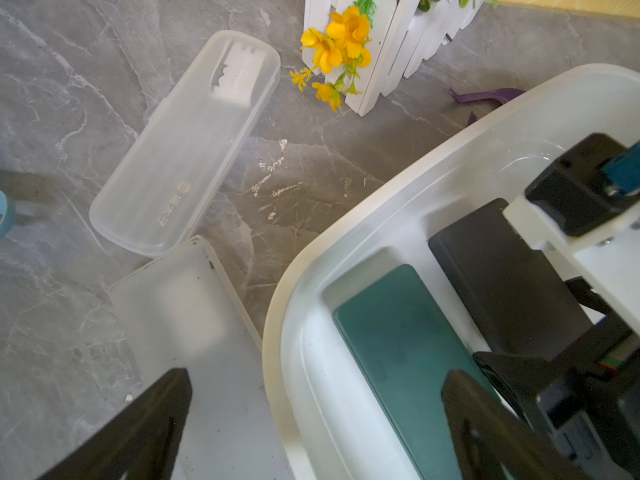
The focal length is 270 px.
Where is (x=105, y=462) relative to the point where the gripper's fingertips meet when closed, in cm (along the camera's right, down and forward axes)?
(-4.9, 0.2, -3.2)

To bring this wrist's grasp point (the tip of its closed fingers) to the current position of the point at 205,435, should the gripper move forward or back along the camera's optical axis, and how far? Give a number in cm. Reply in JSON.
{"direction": "forward", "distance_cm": 6.5}

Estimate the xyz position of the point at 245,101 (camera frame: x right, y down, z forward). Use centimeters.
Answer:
(-6.9, -11.9, 24.1)

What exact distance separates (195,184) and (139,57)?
15.0cm

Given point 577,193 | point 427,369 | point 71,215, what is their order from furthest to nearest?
point 71,215 > point 427,369 > point 577,193

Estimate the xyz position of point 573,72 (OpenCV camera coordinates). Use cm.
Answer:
(18.8, -11.7, 20.2)

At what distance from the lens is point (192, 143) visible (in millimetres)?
232

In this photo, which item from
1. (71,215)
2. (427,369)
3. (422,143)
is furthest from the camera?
(422,143)

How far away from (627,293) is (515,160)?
0.616ft

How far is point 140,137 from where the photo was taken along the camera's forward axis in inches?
8.64

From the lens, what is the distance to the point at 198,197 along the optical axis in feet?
0.72

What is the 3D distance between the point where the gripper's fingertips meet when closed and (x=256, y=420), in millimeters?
98

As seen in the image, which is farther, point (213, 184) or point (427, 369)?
point (213, 184)

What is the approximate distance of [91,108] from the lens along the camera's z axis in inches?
9.32

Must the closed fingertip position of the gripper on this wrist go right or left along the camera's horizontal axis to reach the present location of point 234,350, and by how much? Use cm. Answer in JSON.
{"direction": "left", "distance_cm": 5.4}

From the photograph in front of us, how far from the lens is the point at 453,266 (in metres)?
0.22

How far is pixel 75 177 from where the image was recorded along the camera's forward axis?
0.719 ft

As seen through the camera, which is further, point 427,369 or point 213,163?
point 213,163

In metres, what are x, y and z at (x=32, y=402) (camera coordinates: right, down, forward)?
(-0.193, 0.102, 0.176)

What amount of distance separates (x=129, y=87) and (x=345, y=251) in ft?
0.84

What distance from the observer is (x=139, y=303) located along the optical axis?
0.584 ft

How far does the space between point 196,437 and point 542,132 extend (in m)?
0.36

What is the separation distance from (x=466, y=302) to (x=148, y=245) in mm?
253

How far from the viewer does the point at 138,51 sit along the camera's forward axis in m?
0.26

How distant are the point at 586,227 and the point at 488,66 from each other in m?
0.26

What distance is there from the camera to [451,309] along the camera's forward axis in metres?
0.23

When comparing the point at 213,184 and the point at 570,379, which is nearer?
the point at 570,379
